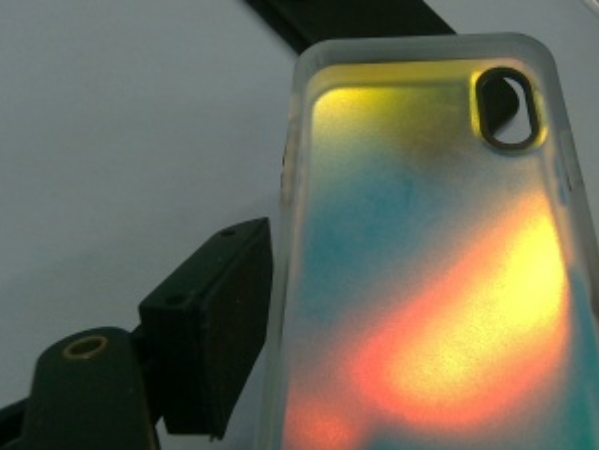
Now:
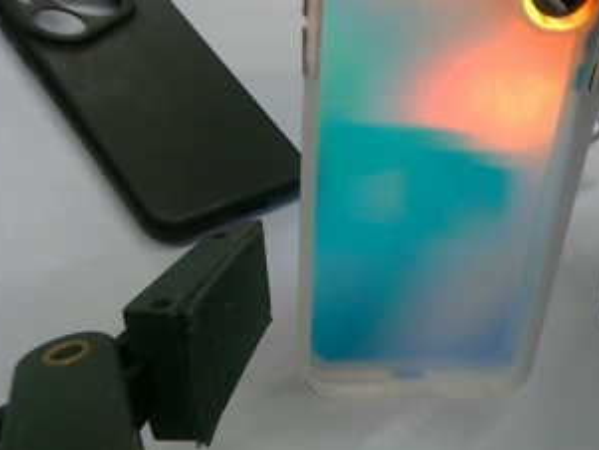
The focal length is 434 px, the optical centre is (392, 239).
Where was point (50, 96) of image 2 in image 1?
[300, 55]
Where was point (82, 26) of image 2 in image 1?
out of view
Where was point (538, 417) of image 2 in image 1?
out of view
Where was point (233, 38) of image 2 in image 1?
out of view
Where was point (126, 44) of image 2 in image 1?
out of view
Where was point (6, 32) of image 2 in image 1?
out of view
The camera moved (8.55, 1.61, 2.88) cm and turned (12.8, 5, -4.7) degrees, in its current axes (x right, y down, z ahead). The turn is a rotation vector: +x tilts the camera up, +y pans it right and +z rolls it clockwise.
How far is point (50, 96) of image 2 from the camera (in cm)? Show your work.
Match in image 1: (300, 55)
Lens distortion: small
With the camera's turn undone = (300, 55) rotated by (-12.8, -5, 4.7) degrees = (278, 151)
Shift in x = 278 - 50 = 228 px
Pixels from centre = 278 - 392 = -114 px
Depth = (focal length · move right - pixels from centre · move ahead) / shift = (434 · 8.55 - (-114) · 2.88) / 228 = (3710.7 - (-328.32)) / 228 = 4039.02 / 228 = 17.7 cm
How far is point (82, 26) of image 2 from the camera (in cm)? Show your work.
Match in image 1: out of view, so can't triangulate
Depth by eye ≈ 19.3 cm
